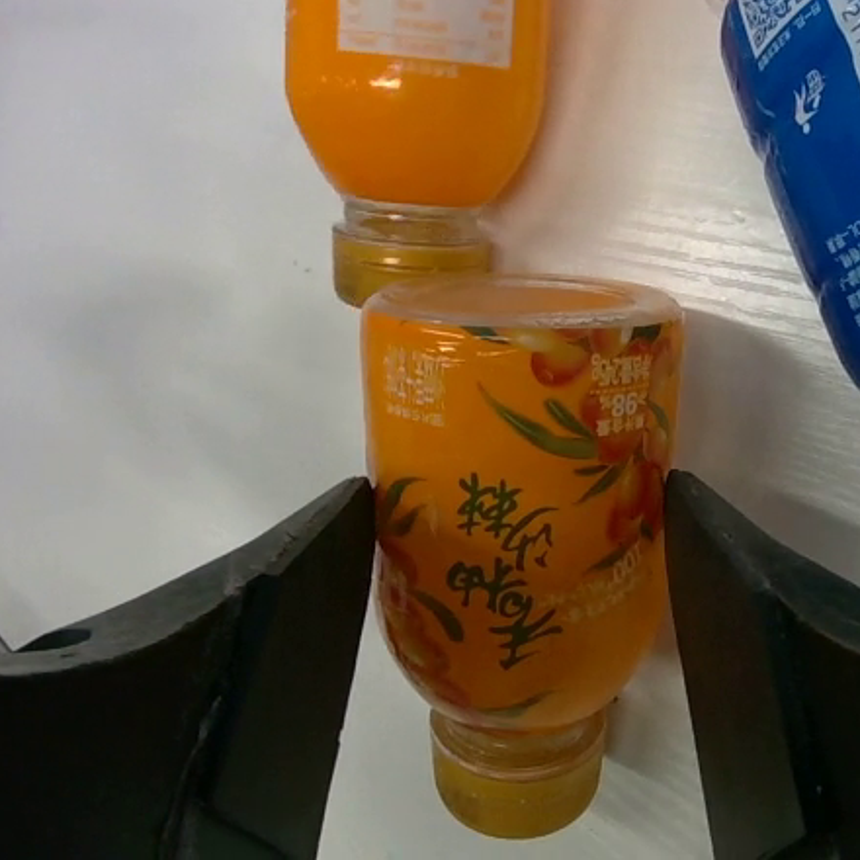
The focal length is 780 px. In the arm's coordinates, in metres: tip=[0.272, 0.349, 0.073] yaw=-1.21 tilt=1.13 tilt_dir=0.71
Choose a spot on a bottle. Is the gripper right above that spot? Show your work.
Bottle: pixel (419, 20)
Where the gripper would land: (520, 496)
Offset right in the image ≈ -0.013 m
Offset up in the image ≈ 0.097 m
Image right, in the arm's axes = (cos(yaw), sin(yaw)) = (cos(-1.21), sin(-1.21)) = (0.353, -0.936)
Image up, in the arm's axes = (-sin(yaw), cos(yaw)) = (0.936, 0.353)
Move = offset right × image right + offset up × image up = -0.013 × (0.353, -0.936) + 0.097 × (0.936, 0.353) = (0.086, 0.046) m
New position = tip + move = (0.272, 0.349) + (0.086, 0.046) = (0.358, 0.395) m
Distance to move = √(0.086² + 0.046²) = 0.098 m
Lined up (within 0.02 m)? 0.098 ≥ 0.02, so no
